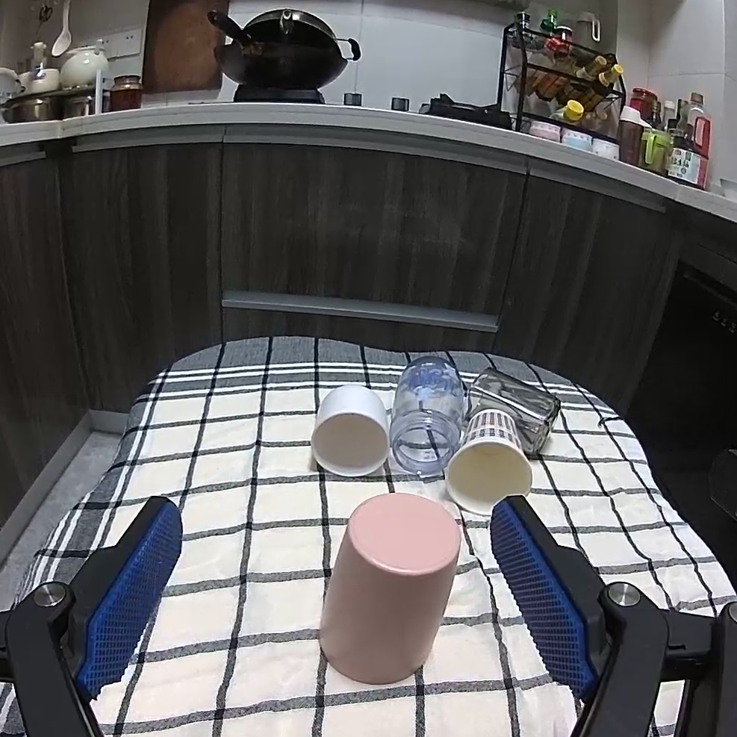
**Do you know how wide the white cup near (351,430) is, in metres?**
About 0.064 metres, judging by the image.

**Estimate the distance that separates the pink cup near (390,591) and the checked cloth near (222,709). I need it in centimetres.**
Somewhere around 13.0 centimetres.

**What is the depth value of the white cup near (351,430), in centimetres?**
Close to 39.0 centimetres.

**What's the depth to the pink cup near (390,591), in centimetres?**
Its depth is about 19.9 centimetres.

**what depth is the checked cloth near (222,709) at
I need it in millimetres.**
It's 210 millimetres away.

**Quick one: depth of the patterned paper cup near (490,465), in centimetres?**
I'd estimate 36.3 centimetres.

